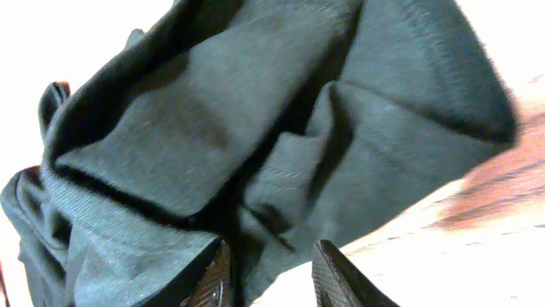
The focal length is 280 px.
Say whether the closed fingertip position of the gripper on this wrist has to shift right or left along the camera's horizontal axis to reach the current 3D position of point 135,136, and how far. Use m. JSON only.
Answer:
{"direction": "left", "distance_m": 0.038}

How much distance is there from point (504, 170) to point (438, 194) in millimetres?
21

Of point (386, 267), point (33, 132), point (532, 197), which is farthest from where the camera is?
point (33, 132)

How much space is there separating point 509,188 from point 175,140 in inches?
4.27

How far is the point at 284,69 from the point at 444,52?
2.17 inches

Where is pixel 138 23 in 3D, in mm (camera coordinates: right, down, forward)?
(-87, -85, 181)

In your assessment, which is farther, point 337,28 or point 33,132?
point 33,132

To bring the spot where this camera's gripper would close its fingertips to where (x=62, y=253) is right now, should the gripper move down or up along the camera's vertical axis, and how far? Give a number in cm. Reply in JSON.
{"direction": "down", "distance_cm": 5.6}

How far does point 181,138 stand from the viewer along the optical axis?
0.272ft

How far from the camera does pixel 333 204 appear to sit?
11.4 cm

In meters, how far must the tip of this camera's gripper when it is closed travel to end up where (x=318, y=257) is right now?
0.017

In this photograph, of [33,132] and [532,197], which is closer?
[532,197]

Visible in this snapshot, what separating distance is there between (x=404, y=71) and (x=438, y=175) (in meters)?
0.039

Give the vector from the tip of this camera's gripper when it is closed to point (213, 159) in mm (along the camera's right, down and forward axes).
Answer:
(-17, -33, -9)

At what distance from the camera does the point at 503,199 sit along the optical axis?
91 millimetres

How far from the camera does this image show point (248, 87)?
94 mm

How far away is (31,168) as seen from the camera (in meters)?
0.301

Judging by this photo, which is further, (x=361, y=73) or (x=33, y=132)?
(x=33, y=132)

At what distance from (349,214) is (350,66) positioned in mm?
60

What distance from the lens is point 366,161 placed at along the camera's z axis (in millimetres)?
106

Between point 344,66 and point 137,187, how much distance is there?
0.288 feet

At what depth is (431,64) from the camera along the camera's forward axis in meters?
0.097

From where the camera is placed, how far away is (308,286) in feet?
0.449

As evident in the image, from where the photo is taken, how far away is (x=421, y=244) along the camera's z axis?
0.107m

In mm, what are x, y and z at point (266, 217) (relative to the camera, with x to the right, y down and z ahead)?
(-2, 27, 114)

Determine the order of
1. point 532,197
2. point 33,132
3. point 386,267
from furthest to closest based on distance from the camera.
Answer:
point 33,132 > point 386,267 > point 532,197

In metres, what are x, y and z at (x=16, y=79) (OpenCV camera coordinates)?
(-0.283, -0.081, 0.306)
